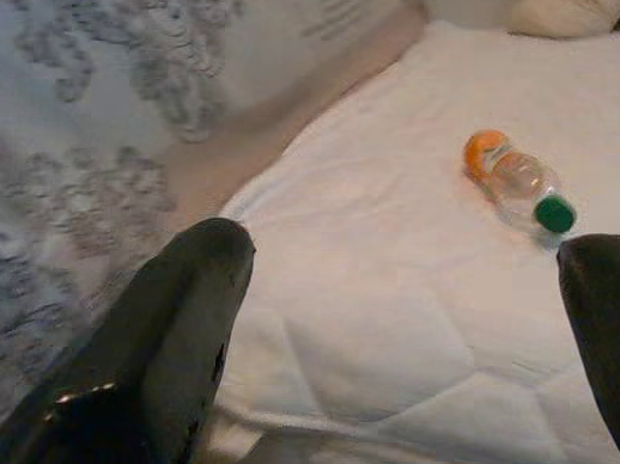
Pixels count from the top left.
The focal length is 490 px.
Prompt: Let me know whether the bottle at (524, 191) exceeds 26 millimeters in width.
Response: yes

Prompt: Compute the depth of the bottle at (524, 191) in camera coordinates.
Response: about 18.6 inches

